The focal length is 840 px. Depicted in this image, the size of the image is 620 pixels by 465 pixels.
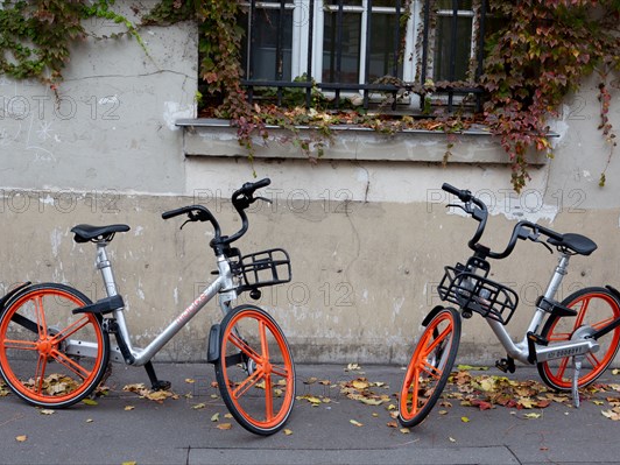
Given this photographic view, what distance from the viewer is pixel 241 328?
5.30 metres

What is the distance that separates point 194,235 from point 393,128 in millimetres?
1531

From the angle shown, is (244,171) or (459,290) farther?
(244,171)

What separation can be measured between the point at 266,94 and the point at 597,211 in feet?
8.07

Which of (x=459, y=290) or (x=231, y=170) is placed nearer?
(x=459, y=290)

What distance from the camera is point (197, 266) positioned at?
576 centimetres

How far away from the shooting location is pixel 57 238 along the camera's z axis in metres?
5.69

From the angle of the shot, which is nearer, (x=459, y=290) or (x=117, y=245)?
(x=459, y=290)

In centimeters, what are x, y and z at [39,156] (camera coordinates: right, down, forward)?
(-181, -51, 564)

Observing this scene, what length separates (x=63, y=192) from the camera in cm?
566

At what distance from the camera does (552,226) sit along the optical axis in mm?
5895

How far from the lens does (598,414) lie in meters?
5.16

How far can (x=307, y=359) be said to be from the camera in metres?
5.91

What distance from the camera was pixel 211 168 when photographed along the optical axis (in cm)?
569

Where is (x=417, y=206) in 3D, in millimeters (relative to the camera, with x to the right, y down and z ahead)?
(743, -177, 5811)

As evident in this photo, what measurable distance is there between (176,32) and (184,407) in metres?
2.45

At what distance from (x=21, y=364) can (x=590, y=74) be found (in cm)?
433

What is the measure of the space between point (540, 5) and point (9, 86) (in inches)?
140

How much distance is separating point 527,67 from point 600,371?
2108 mm

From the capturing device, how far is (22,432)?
4.58m

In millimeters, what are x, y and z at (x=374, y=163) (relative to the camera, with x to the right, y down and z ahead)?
(442, -470, 5763)
